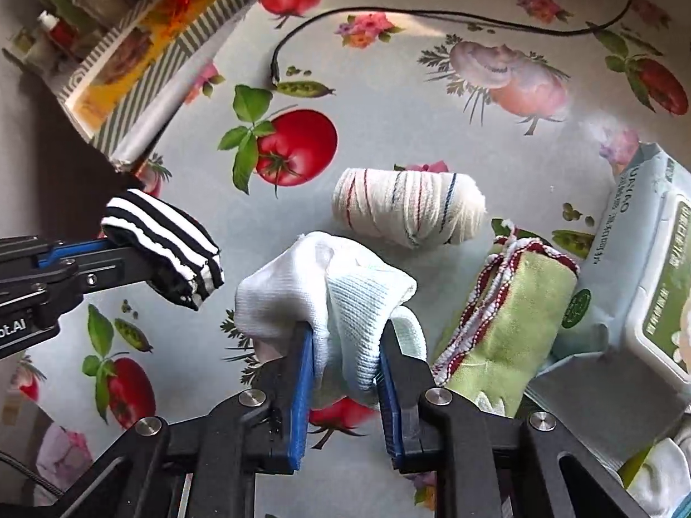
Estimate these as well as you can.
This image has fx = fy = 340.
Looking at this photo's reflection in a mirror, which side of the picture is the folded green towel located at <508, 310> on, right or left?
left
Would it be a mistake to describe the white sock located at <341, 294> as being to the right of the striped sock located at <168, 249> in this photo?
no
If a tool must reach the striped sock located at <168, 249> from the side facing the white sock located at <341, 294>, is that right or left, from the camera's view?
right
